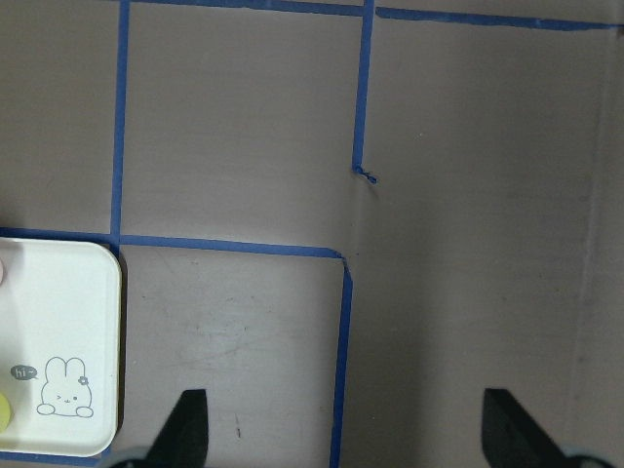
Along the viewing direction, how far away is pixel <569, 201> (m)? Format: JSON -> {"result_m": 0.457}
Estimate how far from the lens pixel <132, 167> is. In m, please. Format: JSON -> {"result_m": 0.458}
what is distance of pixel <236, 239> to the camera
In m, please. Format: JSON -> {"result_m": 0.462}
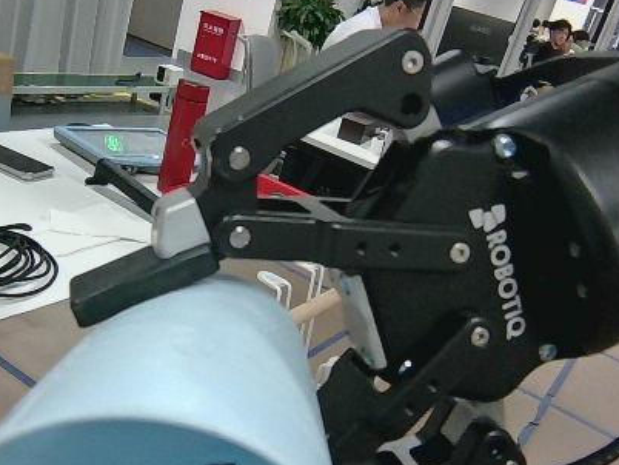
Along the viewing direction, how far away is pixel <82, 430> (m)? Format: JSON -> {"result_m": 0.177}
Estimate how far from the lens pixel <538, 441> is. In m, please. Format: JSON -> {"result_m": 0.815}
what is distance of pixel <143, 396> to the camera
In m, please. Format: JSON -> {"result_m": 0.134}
